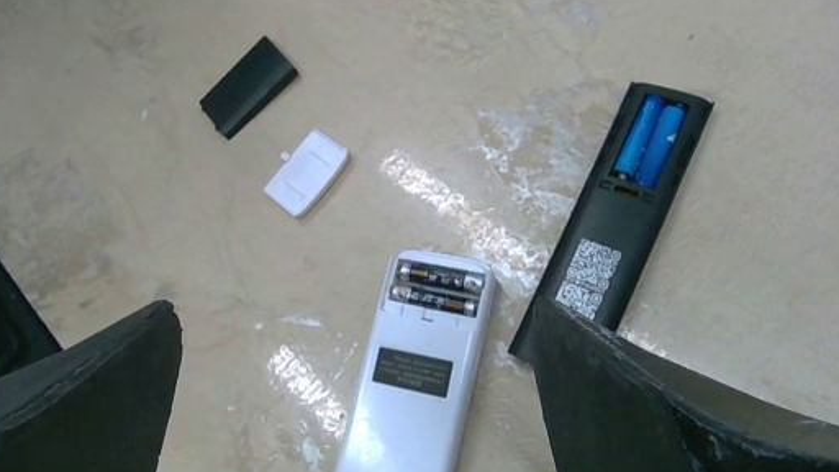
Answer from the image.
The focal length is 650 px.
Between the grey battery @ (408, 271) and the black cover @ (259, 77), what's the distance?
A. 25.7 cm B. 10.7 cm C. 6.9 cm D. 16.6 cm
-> D
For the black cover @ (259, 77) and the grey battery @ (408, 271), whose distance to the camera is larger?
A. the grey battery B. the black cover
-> B
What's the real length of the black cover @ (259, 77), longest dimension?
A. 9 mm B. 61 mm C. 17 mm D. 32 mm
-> B
